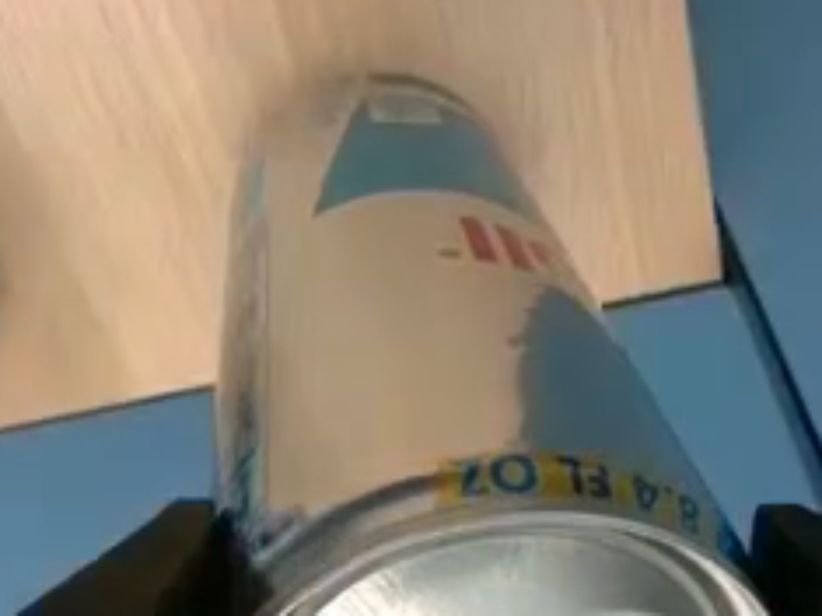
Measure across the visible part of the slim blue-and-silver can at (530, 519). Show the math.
Real size: about 4.4 cm
Edges: (224, 507), (724, 527)
Size in the image = sqrt((724 - 224)^2 + (527 - 507)^2) = 500 px
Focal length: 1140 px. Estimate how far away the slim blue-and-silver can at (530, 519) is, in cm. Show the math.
Distance from the camera = focal length * real size / size in the image = 1140 * 4.4 / 500 = 10.0 cm
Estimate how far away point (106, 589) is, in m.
0.085
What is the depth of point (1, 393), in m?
0.239
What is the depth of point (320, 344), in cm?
11.5
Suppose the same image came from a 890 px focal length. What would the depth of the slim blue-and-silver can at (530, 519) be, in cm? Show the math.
Distance from the camera = focal length * real size / size in the image = 890 * 4.4 / 500 = 7.8 cm
